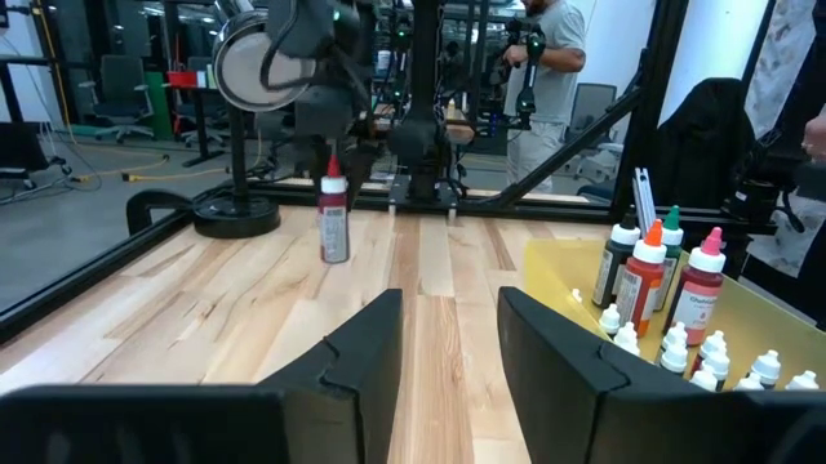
### I need to know whether the orange-capped food colouring bottle at (640, 284) is less than 20 in from the hand's fingertips. Reply YES or NO.
YES

### Is the target, the white cap at (804, 380), left or right of where the fingers are?
right

### What is the depth gap between the gripper fingertips and the white cap at (804, 380), along the approach direction only? (in inches) No need to be exact.
6 in

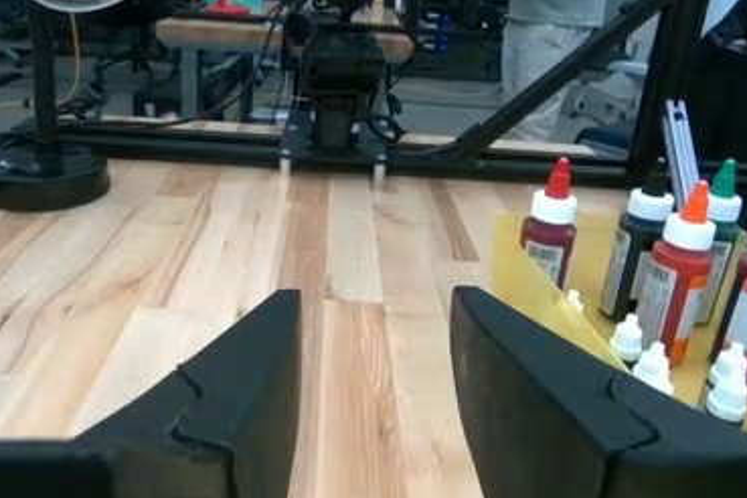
### I need to know whether the orange-capped food colouring bottle at (675, 282) is less than 6 in from the hand's fingertips. Reply YES or NO.
NO

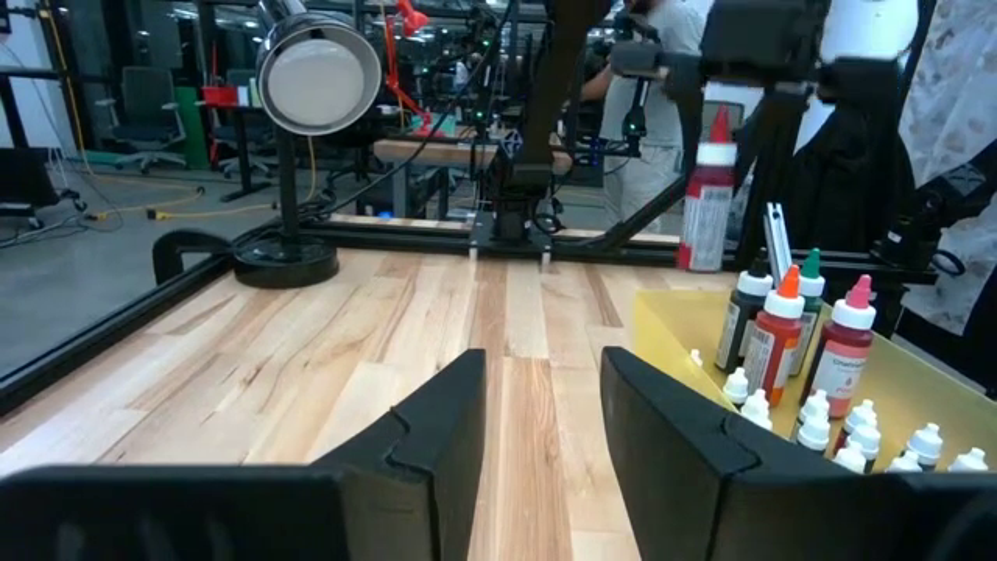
### I need to know whether the orange-capped food colouring bottle at (773, 345) is less than 19 in from the hand's fingertips. Reply YES or NO.
YES

